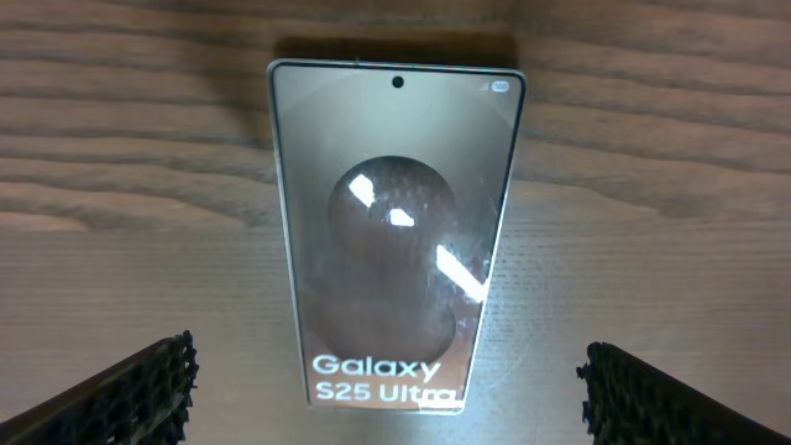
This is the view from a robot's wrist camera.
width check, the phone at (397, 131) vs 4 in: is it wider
No
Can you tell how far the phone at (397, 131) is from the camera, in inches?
Around 5.0 in
